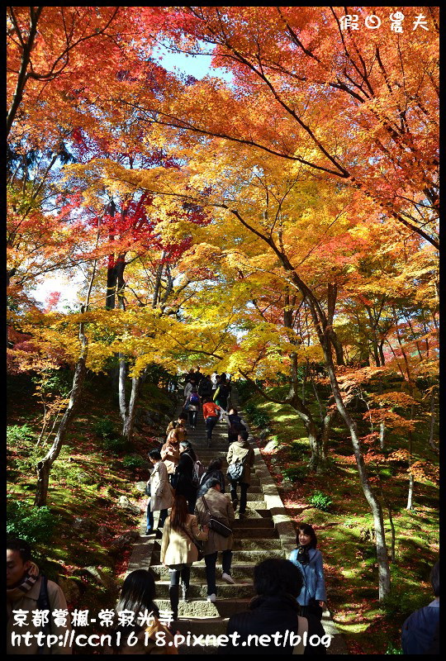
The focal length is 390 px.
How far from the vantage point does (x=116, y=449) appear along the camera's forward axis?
41.6ft

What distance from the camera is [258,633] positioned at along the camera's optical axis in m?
2.49

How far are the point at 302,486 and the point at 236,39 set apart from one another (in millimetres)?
10682

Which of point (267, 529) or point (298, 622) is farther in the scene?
point (267, 529)

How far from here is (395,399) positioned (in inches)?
417

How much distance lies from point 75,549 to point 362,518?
683cm

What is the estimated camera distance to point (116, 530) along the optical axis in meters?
8.42

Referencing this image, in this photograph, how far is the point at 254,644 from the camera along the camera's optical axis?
2473mm

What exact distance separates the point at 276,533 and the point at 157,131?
845cm

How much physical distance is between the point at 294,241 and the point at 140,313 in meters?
4.46

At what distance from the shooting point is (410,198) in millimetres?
5906

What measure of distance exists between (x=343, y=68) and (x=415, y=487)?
40.9 feet

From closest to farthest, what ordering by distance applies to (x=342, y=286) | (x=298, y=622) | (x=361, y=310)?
(x=298, y=622) < (x=342, y=286) < (x=361, y=310)

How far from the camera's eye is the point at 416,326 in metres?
17.1

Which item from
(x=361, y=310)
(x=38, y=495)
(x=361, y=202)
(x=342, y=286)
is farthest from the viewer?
(x=361, y=310)

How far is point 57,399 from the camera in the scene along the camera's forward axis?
1145 centimetres

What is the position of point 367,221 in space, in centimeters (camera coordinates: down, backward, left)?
(-250, -884, -329)

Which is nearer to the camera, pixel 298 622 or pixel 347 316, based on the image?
pixel 298 622

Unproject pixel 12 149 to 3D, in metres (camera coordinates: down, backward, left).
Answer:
(-5.73, -12.29, 6.67)

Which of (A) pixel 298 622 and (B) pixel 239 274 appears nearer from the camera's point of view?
(A) pixel 298 622

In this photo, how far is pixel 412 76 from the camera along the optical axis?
18.0ft

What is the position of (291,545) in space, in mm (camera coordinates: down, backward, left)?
(4089, -7355, -1295)

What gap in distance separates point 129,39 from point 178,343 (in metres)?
6.41
